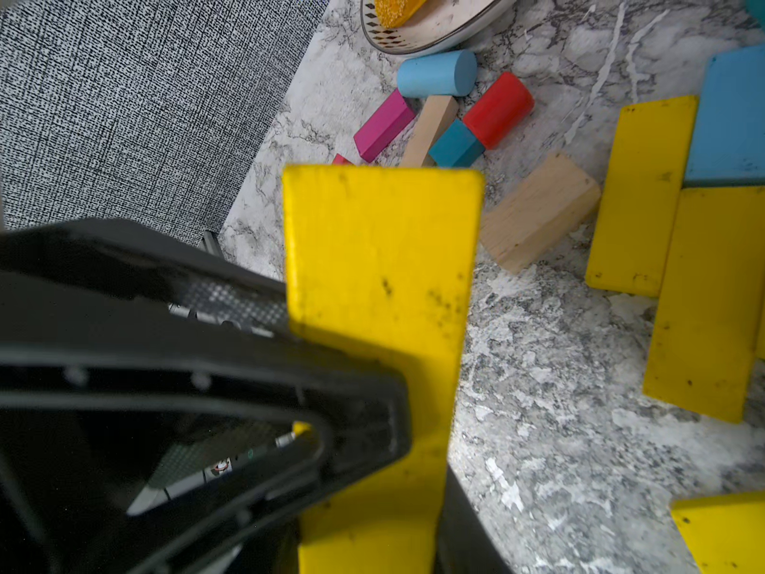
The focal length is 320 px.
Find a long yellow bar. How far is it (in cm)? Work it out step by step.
Location: (651, 144)
Edge pixels: (620, 291), (660, 101)
Apparent span = √((660 - 620)² + (291 - 101)²) = 194 px
Actual span ≈ 9.3 cm
Distance from the camera = focal length × actual span / apparent span = 320 × 9.3 / 194 = 15.3 cm
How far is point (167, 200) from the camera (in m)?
0.526
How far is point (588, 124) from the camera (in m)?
0.196
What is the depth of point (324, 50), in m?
0.433
